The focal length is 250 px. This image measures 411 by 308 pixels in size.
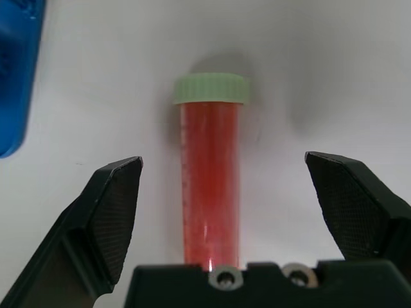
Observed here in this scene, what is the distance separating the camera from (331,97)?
12.3 centimetres

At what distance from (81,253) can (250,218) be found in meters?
0.083

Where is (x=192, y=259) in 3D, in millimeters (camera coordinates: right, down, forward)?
(-5, 50, 116)

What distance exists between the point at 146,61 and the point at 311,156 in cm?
8.9

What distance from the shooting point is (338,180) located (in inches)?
3.15

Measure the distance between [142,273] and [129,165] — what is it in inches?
1.78

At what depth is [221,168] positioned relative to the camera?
0.108 m

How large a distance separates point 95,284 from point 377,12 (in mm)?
160

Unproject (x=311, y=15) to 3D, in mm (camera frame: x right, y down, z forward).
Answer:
(52, -65, 120)

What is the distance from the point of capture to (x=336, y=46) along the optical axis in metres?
0.121

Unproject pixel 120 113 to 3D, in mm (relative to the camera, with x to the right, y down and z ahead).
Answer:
(-42, -20, 130)

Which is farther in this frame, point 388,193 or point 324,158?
point 324,158

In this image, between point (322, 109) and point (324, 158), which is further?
point (322, 109)

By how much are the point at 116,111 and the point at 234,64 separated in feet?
0.210

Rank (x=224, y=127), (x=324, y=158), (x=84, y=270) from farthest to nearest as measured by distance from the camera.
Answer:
(x=224, y=127) → (x=324, y=158) → (x=84, y=270)

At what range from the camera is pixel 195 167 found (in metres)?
0.108

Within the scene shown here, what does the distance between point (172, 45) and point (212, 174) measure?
0.067 m

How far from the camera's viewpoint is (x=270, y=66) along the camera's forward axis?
0.123 meters

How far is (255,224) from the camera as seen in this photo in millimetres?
125

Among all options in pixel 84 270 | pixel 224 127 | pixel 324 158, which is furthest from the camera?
pixel 224 127

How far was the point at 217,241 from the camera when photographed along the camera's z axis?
0.369 ft

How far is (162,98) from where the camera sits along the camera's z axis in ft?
0.419
